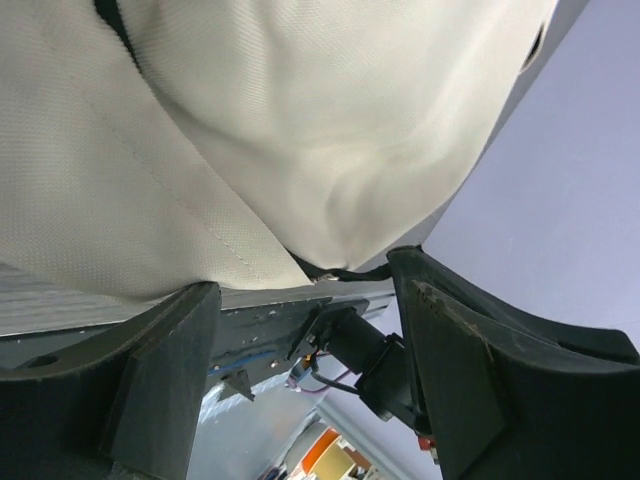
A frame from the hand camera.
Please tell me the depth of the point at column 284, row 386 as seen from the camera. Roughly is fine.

The point at column 284, row 386 sits about 52 centimetres away.

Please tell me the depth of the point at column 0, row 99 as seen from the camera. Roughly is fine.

The point at column 0, row 99 sits about 8 centimetres away.

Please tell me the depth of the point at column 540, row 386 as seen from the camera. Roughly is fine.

The point at column 540, row 386 sits about 6 centimetres away.

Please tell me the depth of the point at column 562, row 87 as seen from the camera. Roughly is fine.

The point at column 562, row 87 sits about 69 centimetres away.

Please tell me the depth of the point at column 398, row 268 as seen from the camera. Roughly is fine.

The point at column 398, row 268 sits about 18 centimetres away.

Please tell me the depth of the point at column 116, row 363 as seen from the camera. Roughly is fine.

The point at column 116, row 363 sits about 7 centimetres away.

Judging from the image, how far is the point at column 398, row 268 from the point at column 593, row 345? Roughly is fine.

That's roughly 9 centimetres.

